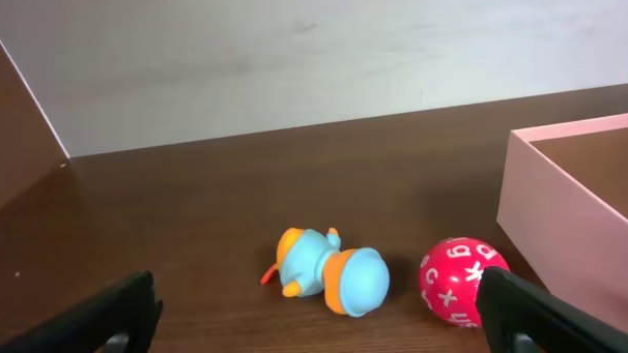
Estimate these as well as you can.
[request] what's the side-to-side gap from the fingers to the red ball located at (x=455, y=263)
Roughly is fine. Tell me briefly.
[reply] Estimate: 0.09 metres to the right.
[request] What's the approach distance from the fingertips to the red ball located at (x=455, y=263)? Roughly is fine. Tell me briefly.
[reply] 0.11 metres from the fingertips.
[request] you're the gripper. is the blue-and-orange duck toy located at (x=348, y=273) less than 0.085 metres from your fingertips?
[reply] No
